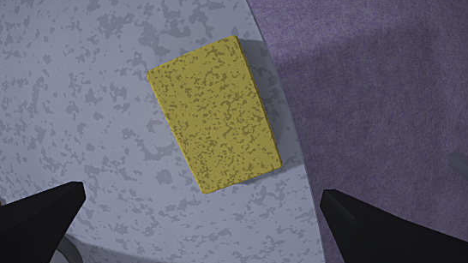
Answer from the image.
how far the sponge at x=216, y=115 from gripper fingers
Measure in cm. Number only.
8.5
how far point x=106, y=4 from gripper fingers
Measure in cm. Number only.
17.4
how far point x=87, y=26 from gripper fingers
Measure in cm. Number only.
17.5
